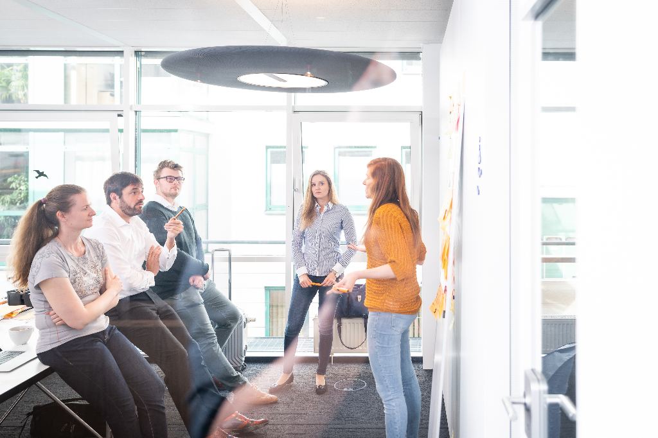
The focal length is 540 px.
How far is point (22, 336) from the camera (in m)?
2.490
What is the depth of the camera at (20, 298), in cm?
304.5
